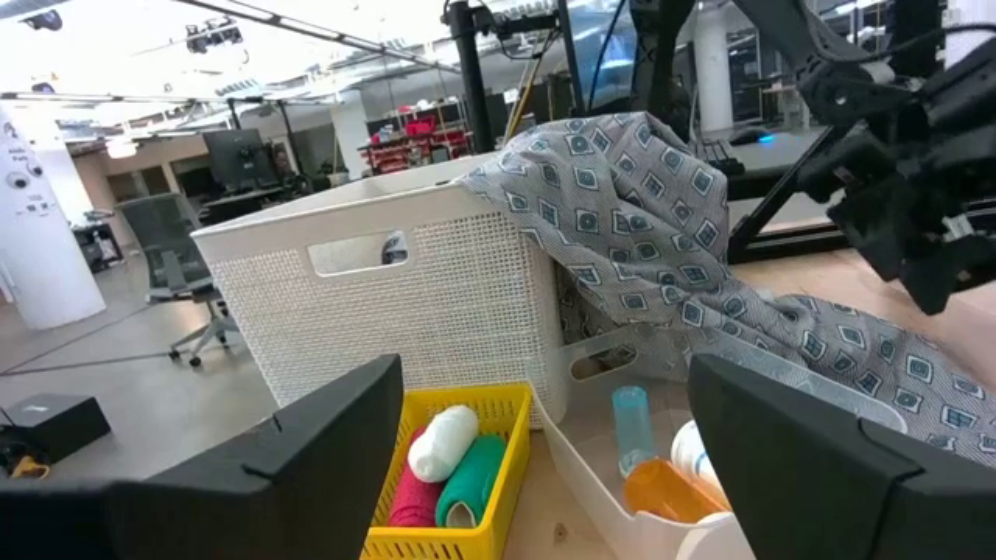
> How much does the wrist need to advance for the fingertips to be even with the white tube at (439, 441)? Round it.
about 18 cm
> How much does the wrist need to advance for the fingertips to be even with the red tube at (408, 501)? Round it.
about 16 cm
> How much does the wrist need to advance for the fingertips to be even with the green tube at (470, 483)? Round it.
about 16 cm
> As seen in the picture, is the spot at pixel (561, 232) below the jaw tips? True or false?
false
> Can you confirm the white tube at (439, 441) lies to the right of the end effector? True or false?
false
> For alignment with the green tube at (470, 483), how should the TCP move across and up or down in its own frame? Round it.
3 cm left, then 17 cm down
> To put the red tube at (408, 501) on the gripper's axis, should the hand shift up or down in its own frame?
down
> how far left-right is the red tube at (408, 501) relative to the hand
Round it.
7 cm left
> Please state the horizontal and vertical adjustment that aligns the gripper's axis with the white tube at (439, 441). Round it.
5 cm left, then 16 cm down
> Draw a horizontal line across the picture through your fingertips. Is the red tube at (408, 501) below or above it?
below
